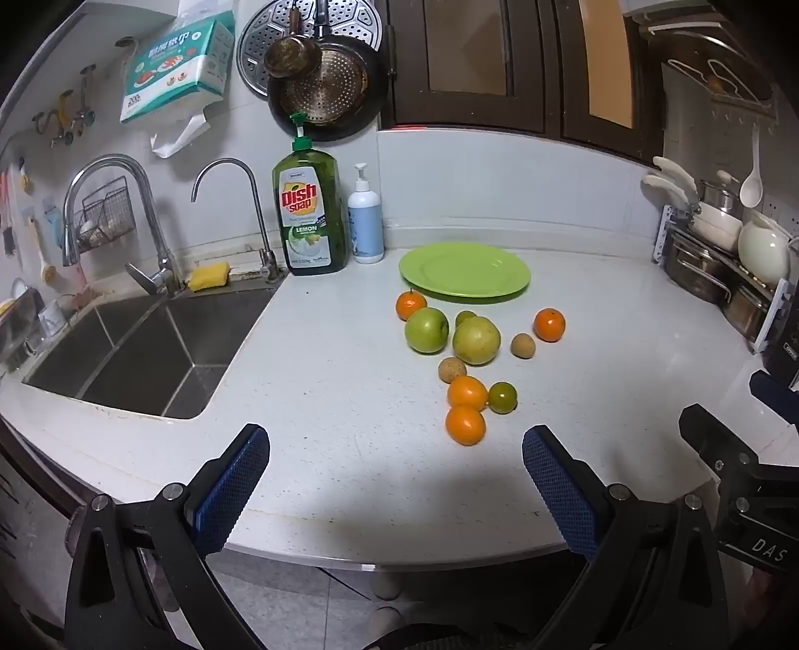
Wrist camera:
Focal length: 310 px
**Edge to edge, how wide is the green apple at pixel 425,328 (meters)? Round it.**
It measures about 0.05 meters.

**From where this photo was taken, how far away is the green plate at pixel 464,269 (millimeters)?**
It's 520 millimeters away.

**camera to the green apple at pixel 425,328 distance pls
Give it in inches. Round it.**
That's 13 inches.

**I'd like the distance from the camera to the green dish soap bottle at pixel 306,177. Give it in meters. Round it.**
Somewhere near 0.43 meters.

